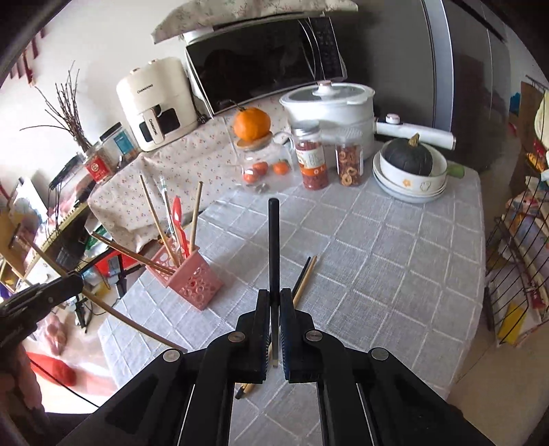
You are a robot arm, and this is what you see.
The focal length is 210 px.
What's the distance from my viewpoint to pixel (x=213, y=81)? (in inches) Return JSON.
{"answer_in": 17.3}

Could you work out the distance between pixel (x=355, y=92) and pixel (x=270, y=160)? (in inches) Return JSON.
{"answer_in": 10.5}

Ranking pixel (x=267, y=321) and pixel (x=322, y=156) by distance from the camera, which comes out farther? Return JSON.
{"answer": "pixel (x=322, y=156)"}

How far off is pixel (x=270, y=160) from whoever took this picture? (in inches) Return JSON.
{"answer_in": 18.7}

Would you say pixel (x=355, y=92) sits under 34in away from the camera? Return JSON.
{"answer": true}

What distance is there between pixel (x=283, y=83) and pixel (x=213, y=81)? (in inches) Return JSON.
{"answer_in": 8.3}

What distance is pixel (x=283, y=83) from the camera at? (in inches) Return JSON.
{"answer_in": 20.3}

